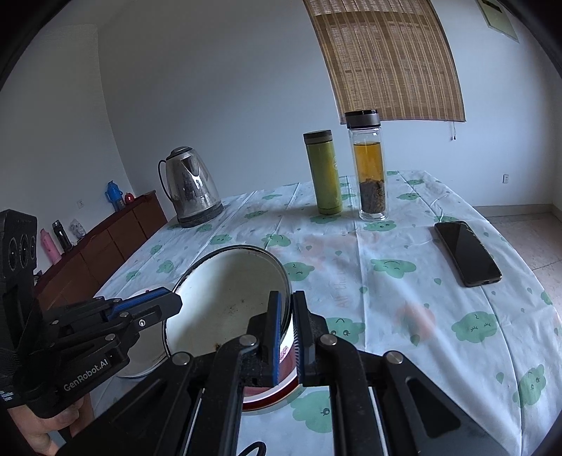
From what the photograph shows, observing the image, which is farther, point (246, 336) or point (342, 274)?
point (342, 274)

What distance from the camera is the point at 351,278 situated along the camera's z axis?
0.949 ft

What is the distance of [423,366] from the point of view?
0.153m

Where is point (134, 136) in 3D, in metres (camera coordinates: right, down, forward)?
(-1.726, -1.224, 1.843)

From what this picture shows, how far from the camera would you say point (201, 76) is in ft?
4.614

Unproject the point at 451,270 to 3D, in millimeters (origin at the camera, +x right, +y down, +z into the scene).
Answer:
(244, 42, 240)

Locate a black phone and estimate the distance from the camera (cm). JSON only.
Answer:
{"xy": [467, 253], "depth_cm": 24.5}

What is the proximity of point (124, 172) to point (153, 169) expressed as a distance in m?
0.575

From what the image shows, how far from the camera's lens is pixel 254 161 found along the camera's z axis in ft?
5.884

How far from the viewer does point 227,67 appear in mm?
1341

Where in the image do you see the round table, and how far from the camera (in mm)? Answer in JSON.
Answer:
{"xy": [403, 309], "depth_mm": 218}

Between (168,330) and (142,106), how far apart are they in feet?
8.459

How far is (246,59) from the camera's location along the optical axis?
128.7cm

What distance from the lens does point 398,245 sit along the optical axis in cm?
32.2

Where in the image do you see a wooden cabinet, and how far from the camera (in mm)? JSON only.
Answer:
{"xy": [105, 245], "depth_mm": 1535}

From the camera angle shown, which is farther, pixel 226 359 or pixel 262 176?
pixel 262 176

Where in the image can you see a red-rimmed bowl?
(270, 398)

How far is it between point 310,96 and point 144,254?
5.195 feet

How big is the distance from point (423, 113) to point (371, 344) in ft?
6.182

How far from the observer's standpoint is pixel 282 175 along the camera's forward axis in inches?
71.43

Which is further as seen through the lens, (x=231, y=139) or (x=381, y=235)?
(x=231, y=139)
